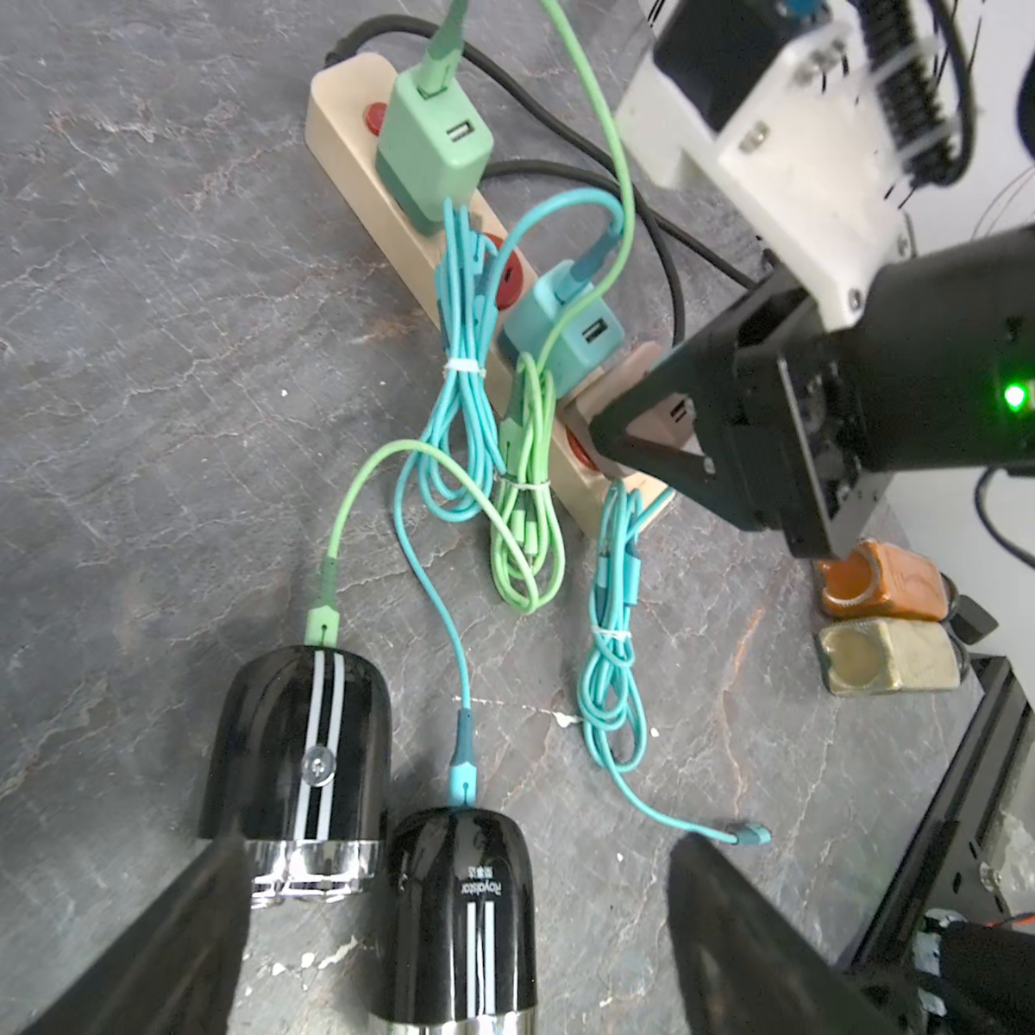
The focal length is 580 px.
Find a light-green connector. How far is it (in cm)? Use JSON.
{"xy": [436, 138], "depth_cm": 21.8}
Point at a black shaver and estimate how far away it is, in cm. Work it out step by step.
Pixel: (298, 760)
Edges: (211, 772), (387, 783)
Size in pixels = sqrt((387 - 211)**2 + (783 - 772)**2) = 176 px
True size ~ 5.3 cm
Distance from the camera = focal length * true size / size in pixels = 580 * 5.3 / 176 = 17.5 cm
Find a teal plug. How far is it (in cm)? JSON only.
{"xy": [592, 335], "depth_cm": 23.4}
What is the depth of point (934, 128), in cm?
14.3
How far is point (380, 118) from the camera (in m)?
0.27
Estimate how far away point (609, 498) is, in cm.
26.1
